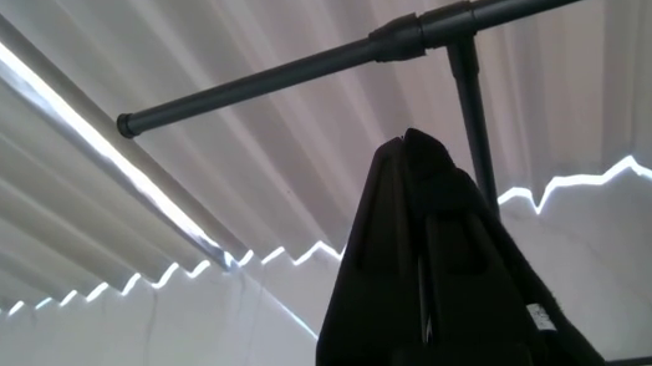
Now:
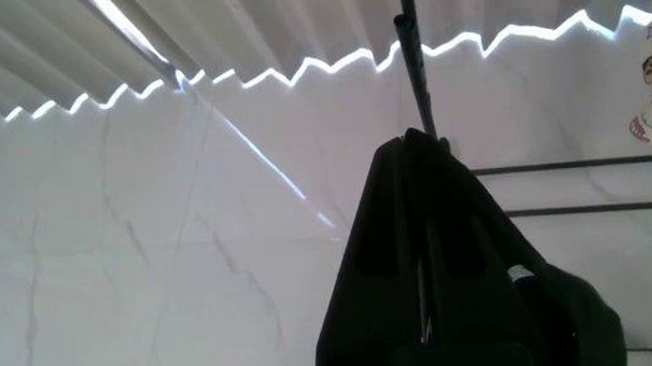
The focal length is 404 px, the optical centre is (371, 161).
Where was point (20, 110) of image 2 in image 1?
[75, 293]
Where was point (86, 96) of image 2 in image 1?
[138, 276]
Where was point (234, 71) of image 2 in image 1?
[284, 249]
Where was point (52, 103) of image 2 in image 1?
[106, 286]
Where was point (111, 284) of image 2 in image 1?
out of view
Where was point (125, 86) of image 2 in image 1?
[176, 265]
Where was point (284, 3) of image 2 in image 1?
[332, 183]
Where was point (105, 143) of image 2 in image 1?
[152, 331]
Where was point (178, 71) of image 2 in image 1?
[227, 253]
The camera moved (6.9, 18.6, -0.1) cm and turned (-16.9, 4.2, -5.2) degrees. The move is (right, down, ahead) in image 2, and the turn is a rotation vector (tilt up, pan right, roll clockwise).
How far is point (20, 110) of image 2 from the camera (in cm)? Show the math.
Match in image 1: (75, 293)
Lens distortion: too large to triangulate
Estimated depth ≈ 180.6 cm
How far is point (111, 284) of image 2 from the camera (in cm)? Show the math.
Match in image 1: out of view, so can't triangulate
Estimated depth ≈ 134.1 cm
